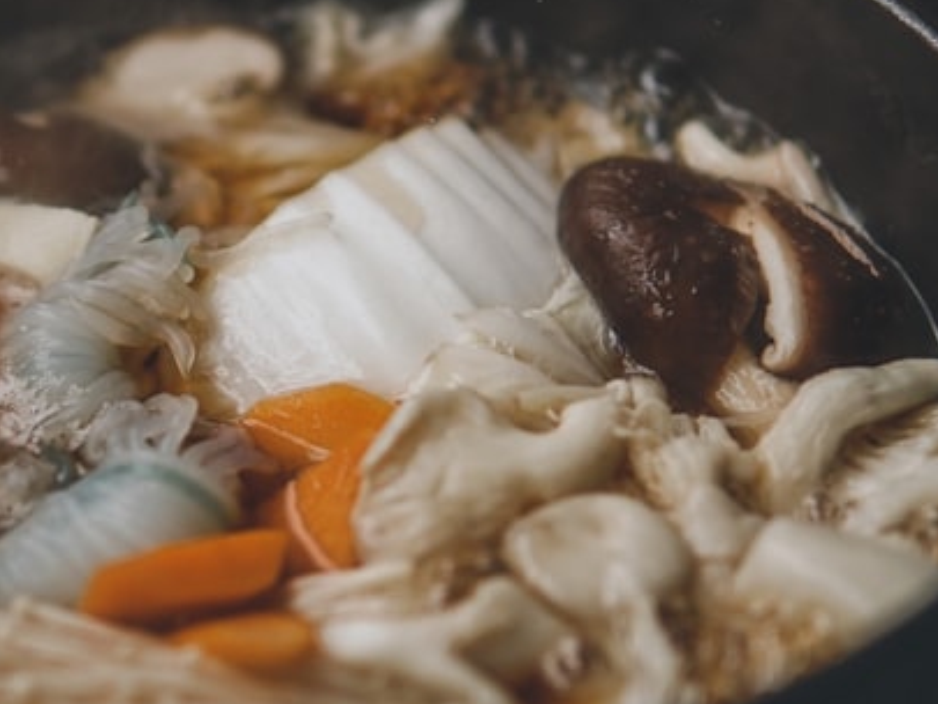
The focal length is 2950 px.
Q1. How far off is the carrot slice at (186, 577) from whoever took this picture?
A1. That's 394 mm.

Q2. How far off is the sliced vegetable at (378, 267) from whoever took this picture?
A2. That's 448 mm.

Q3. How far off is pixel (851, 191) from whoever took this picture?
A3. That's 479 mm.

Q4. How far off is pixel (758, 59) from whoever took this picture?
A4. That's 482 mm.

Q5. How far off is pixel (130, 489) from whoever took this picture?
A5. That's 405 mm.

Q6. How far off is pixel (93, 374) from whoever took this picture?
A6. That's 435 mm.

